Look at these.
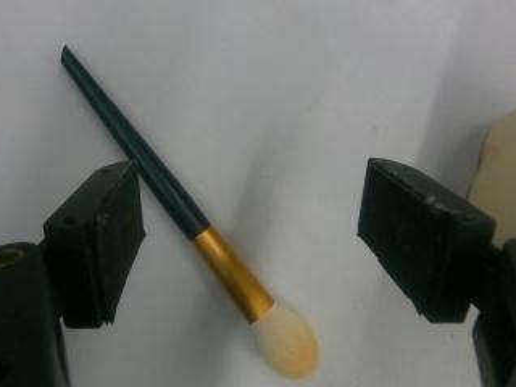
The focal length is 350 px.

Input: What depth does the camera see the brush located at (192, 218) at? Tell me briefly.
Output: 6.0 inches, roughly.
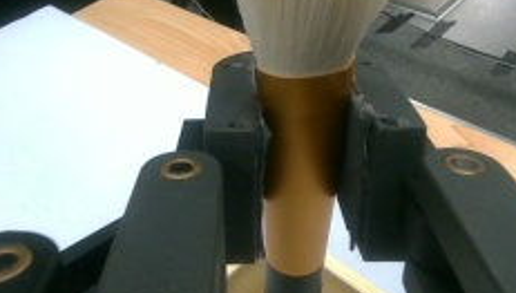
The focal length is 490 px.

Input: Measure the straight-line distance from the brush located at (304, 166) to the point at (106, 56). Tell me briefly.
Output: Roughly 16.2 inches.
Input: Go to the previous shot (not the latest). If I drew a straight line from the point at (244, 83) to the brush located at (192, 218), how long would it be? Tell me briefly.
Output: 2.7 inches
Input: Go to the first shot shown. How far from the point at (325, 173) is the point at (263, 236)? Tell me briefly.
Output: Looks like 1.7 inches.
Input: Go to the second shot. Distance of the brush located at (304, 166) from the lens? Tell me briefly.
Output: Around 3.9 inches.
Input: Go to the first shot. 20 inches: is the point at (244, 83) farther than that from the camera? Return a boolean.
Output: False
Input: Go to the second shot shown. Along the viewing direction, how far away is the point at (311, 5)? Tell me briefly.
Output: 3.2 inches, roughly.
